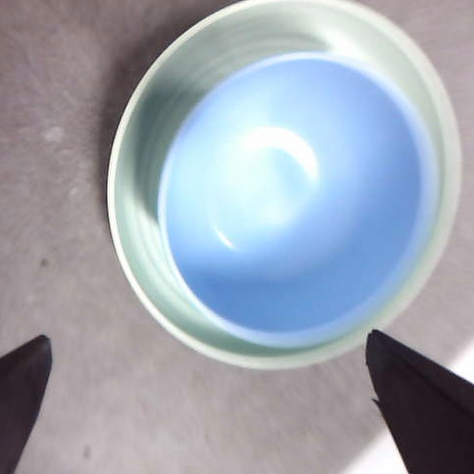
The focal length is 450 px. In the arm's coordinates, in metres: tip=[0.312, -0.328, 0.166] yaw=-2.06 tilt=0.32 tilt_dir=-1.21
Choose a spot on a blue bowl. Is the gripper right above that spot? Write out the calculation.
Blue bowl: pixel (298, 182)
Spot straight below the gripper: (172, 276)
Error right in the picture ≈ 0.081 m
Error up in the picture ≈ 0.044 m
Picture right, in the arm's axes = (cos(yaw), sin(yaw)) = (cos(-2.06), sin(-2.06)) = (-0.470, -0.883)
Picture up, in the arm's axes = (-sin(yaw), cos(yaw)) = (0.883, -0.470)
Move = error right * picture right + error up * picture up = 0.081 * (-0.470, -0.883) + 0.044 * (0.883, -0.470) = (0.001, -0.092) m
Target = tip + move = (0.312, -0.328) + (0.001, -0.092) = (0.313, -0.420) m
Length of the move = sqrt(0.001^2 + (-0.092)^2) = 0.092 m
Lined up (within 0.02 m)? 0.092 >= 0.02, so no
